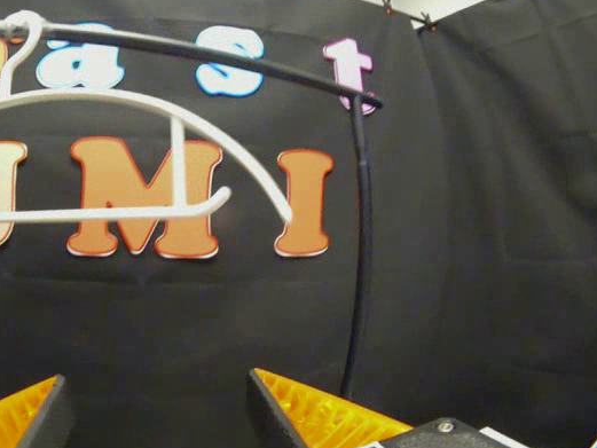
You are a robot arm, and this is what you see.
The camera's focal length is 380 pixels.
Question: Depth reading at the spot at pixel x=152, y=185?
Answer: approx. 86.3 centimetres

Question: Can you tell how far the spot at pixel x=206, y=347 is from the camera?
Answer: approx. 87.4 centimetres

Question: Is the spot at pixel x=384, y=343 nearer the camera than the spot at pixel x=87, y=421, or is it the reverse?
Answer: the spot at pixel x=87, y=421

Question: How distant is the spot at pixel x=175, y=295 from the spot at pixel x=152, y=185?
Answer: approx. 32.2 centimetres

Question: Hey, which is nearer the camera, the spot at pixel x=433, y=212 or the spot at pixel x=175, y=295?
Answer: the spot at pixel x=175, y=295

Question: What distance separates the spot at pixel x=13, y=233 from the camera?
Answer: approx. 71.0 centimetres

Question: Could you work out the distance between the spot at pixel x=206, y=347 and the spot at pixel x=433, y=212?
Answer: approx. 80.8 centimetres

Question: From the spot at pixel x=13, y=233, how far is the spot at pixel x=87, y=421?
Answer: approx. 63.0 centimetres

